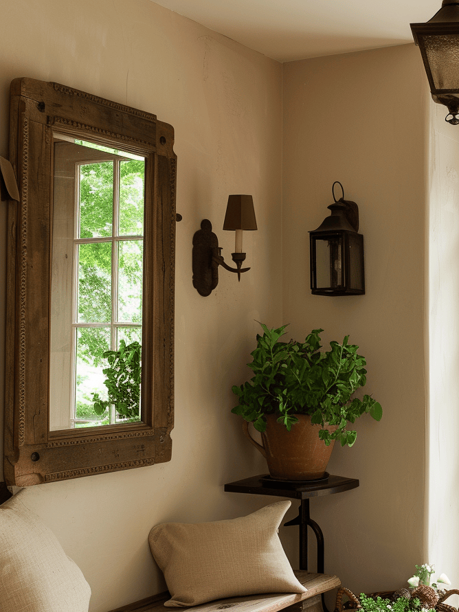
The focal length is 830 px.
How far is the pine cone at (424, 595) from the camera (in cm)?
312.3
